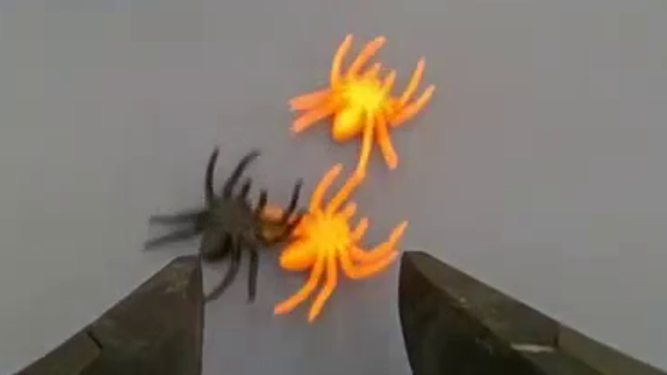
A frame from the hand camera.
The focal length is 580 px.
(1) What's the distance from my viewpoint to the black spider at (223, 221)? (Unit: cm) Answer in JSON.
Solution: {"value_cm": 12.9}
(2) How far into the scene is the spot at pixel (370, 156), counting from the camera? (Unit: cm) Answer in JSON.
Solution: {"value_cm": 14.0}
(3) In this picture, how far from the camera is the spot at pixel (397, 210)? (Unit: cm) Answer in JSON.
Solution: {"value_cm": 13.6}
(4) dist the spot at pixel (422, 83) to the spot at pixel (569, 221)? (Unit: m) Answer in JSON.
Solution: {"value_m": 0.046}
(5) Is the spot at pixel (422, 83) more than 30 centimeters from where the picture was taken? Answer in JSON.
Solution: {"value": false}
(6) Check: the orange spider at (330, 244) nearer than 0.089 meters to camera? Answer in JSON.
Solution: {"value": false}
